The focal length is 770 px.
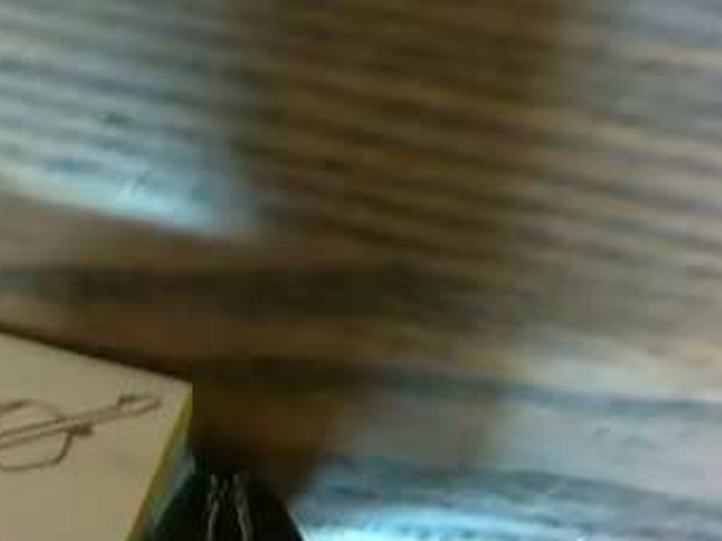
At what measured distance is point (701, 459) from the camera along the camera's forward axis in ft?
0.289

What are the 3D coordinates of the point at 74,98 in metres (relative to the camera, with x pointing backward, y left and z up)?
(-0.072, 0.028, 0.017)

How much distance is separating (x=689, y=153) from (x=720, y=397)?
27mm

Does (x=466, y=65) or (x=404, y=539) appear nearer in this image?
(x=466, y=65)

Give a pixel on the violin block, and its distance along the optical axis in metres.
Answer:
(5,449), 0.070 metres

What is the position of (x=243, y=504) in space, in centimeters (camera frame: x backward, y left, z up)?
(-8.2, 1.3, -2.5)

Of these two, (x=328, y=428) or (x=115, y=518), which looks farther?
(x=328, y=428)

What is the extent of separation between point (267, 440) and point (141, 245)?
0.028m

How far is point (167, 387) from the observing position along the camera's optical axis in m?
0.085

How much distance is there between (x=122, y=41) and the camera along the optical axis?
0.069 metres

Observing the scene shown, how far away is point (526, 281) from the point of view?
7.9 cm

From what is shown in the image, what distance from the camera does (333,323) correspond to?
83 mm

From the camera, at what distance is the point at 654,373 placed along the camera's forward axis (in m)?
0.083

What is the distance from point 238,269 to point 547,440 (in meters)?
0.038

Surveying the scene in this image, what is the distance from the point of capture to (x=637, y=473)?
90 millimetres

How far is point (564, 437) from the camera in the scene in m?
0.088

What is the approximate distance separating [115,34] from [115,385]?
3.8cm
